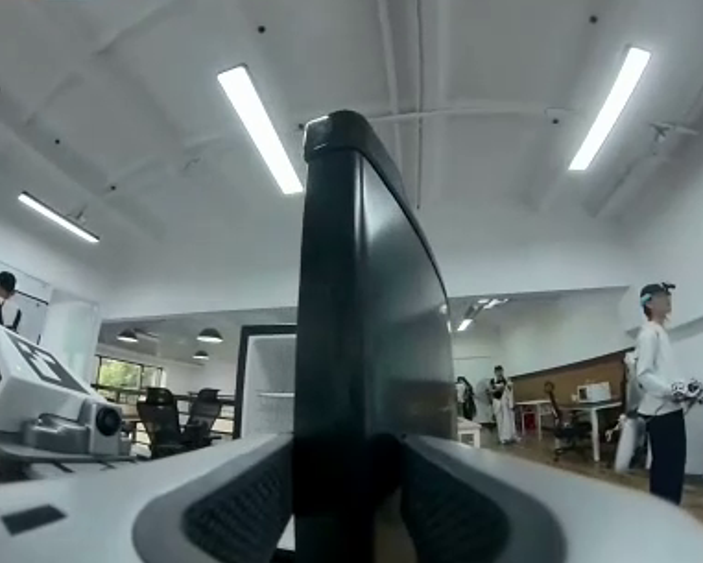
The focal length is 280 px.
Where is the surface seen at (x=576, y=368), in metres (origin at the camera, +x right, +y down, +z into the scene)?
(3.595, 1.335, 3.606)

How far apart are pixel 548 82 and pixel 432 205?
6.620 ft

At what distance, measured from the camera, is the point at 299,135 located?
2860mm

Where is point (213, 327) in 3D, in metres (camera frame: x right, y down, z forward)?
(-2.457, 0.802, 4.586)

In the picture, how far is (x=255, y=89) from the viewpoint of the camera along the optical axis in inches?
63.12

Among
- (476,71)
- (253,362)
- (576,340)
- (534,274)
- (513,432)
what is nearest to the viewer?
(253,362)

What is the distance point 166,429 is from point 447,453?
119.92 inches

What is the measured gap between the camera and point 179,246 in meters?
4.103

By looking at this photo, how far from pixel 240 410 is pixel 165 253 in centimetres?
468.8

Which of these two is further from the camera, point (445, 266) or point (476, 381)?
point (476, 381)

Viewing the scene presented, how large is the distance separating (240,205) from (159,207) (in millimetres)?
1386

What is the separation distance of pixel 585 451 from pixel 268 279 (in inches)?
215.06

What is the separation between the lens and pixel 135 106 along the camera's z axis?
2361 millimetres

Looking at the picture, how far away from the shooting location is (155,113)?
249.3 cm

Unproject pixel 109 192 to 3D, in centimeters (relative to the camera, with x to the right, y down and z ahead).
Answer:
(-368.6, -141.0, 338.9)

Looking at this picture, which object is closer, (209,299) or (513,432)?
(209,299)

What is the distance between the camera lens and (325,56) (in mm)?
2057

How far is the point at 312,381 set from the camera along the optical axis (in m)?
0.097

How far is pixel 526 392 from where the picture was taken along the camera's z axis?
4454 mm

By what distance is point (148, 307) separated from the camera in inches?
154.44

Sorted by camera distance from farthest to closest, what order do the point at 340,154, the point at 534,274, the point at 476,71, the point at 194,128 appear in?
1. the point at 534,274
2. the point at 194,128
3. the point at 476,71
4. the point at 340,154

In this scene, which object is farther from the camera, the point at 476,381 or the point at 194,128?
the point at 476,381

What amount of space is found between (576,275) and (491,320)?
91.32 inches
